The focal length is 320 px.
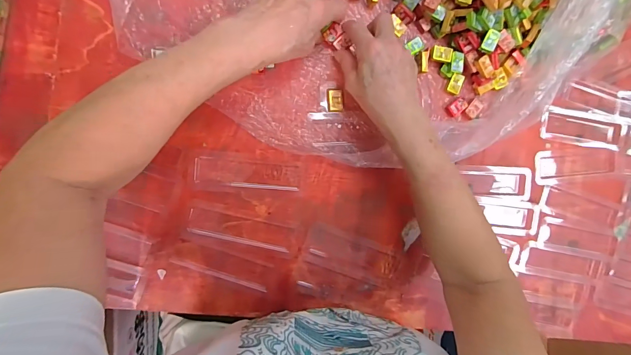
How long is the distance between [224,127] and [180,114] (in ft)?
0.35

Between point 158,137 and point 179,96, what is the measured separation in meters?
0.04

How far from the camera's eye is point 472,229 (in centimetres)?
33.5

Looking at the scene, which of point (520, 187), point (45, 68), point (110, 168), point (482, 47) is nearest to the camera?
point (110, 168)

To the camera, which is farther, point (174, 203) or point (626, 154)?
point (626, 154)

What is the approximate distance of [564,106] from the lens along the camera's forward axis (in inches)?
18.31

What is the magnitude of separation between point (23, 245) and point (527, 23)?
21.90 inches

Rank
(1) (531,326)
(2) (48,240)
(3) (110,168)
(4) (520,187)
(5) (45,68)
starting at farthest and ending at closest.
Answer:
(4) (520,187), (5) (45,68), (1) (531,326), (3) (110,168), (2) (48,240)

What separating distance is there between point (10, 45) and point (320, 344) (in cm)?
44.9

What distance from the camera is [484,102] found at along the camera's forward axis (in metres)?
0.44

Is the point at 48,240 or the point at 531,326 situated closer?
the point at 48,240

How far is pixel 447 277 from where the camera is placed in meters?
0.35

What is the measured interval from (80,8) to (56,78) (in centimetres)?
8.1

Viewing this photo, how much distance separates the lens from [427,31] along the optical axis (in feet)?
1.36

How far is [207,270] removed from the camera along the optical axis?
391mm

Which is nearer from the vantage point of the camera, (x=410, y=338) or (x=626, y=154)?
(x=410, y=338)

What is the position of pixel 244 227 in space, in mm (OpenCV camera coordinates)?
(-87, 61, 397)

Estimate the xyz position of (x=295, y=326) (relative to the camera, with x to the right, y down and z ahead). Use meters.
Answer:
(-0.020, 0.147, 0.320)

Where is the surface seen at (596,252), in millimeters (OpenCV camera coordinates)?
(417, 111, 481)

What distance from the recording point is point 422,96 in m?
0.42

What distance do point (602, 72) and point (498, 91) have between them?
0.17 metres

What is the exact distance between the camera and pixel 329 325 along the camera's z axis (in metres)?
0.35

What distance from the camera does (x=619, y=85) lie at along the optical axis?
1.516 ft
